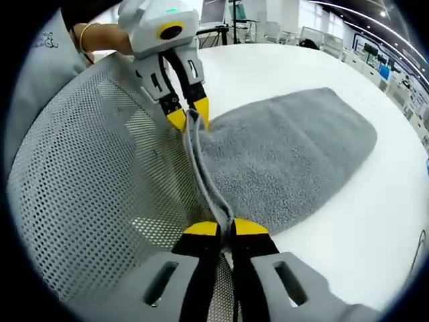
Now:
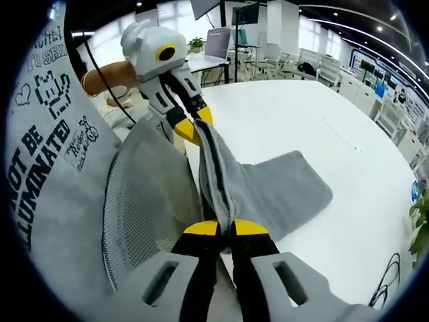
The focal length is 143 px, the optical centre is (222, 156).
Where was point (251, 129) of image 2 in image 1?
[255, 72]
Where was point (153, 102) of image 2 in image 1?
moved
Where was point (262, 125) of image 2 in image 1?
[268, 70]
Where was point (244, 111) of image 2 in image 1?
[246, 60]
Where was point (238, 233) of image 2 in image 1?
on the gripper
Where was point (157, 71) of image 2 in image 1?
moved
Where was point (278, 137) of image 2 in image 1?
[290, 80]
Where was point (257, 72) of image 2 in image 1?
hidden
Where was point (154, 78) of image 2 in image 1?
moved
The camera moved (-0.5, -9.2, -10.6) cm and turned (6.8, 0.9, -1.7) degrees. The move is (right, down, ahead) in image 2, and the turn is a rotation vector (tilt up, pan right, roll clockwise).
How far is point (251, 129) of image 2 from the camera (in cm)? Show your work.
In image 1: (255, 72)
Lens distortion: too large to triangulate
Estimated depth ≈ 45.5 cm
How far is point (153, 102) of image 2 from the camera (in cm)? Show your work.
In image 1: it moved, so can't triangulate
Estimated depth ≈ 16.7 cm
